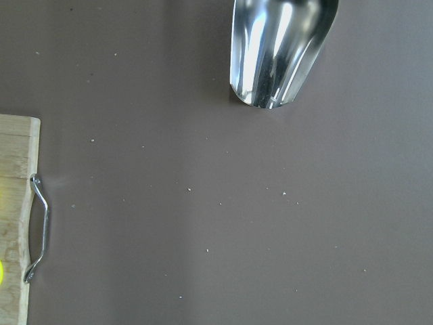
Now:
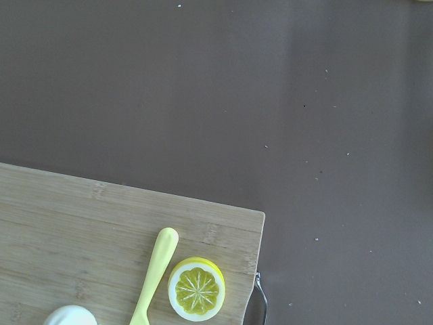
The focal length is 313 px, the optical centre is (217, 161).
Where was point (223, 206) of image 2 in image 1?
out of view
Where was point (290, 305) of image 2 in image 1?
[72, 206]
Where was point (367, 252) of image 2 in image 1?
[139, 148]
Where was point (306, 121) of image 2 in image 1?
[74, 24]
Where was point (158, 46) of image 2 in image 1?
out of view
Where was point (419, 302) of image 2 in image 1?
[190, 189]
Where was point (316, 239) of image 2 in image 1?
[93, 140]
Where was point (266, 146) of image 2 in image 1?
[37, 52]
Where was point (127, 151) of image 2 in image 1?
out of view
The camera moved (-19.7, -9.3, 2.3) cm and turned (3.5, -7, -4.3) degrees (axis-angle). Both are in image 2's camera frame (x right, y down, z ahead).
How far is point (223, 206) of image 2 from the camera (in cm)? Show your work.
Match in image 1: out of view, so can't triangulate
Depth ≈ 33.4 cm
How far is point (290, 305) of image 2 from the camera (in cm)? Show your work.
Match in image 1: (72, 206)
Lens distortion: small
Without the rotation = (72, 206) rotated by (-3.5, 7, 4.3) degrees = (112, 214)
Parallax in x = 112 - 290 = -178 px
Pixels from centre = 112 - 217 = -105 px
Depth = (focal length * move right - pixels from centre * move ahead) / parallax = (313 * (-19.7) - (-105) * 2.3) / (-178) = (-6166.1 - (-241.5)) / (-178) = -5924.6 / (-178) = 33.3 cm
